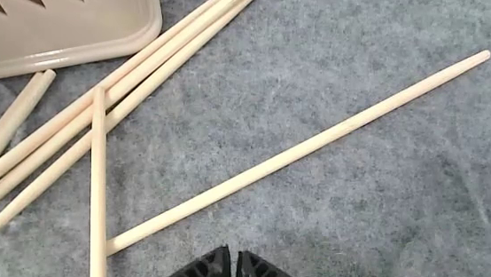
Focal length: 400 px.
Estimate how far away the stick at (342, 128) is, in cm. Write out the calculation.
True size ≈ 19.2 cm
Endpoints: (107, 249), (489, 54)
Size in the image = √((489 - 107)² + (249 - 54)²) = 429 px
Distance from the camera = focal length × true size / size in the image = 400 × 19.2 / 429 = 17.9 cm
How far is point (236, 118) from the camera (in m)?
0.179
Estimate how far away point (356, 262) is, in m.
0.154
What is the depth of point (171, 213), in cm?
16.2
